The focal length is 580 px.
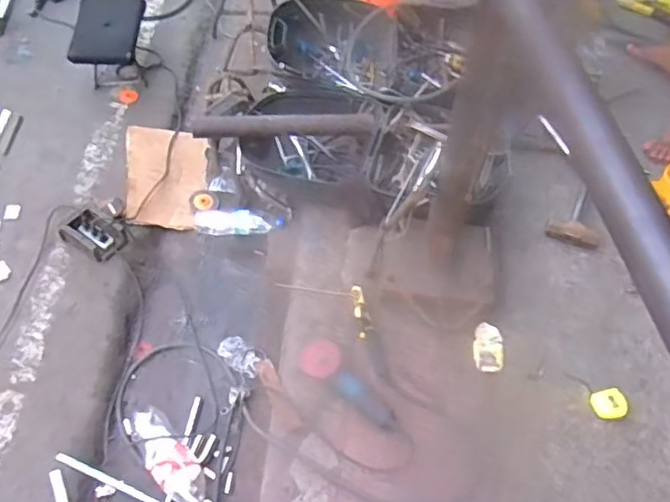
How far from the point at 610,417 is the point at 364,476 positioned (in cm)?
62.2

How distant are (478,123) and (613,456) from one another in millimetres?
850

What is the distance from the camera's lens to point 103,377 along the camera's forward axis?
155.7cm

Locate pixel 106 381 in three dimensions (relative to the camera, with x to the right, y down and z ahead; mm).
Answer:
(-626, 359, 1548)

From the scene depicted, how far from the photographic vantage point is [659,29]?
6.952 feet

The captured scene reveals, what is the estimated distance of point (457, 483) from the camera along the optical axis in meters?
1.28

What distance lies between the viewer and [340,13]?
6.600 feet

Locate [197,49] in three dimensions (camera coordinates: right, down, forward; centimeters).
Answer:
(-53.6, -77.6, 234.7)

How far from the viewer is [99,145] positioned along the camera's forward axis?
6.517 ft

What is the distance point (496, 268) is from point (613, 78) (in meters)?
0.91

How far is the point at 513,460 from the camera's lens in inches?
52.97

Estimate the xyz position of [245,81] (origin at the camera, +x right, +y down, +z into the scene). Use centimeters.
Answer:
(-32.2, -59.5, 214.1)

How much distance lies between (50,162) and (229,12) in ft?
2.94

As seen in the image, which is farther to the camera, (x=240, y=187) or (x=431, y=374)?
(x=240, y=187)

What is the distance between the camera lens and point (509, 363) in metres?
1.48

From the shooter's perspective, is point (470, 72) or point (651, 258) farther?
point (470, 72)

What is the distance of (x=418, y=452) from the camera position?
50.81 inches

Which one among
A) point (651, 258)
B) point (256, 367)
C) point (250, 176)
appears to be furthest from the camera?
point (250, 176)

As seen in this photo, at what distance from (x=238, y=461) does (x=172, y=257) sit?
2.248 feet

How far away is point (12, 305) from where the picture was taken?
5.484 feet

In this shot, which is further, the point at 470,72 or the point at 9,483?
the point at 9,483

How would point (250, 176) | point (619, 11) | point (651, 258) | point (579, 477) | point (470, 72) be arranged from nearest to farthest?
point (651, 258), point (470, 72), point (579, 477), point (250, 176), point (619, 11)

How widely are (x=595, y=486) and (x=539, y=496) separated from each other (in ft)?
0.48
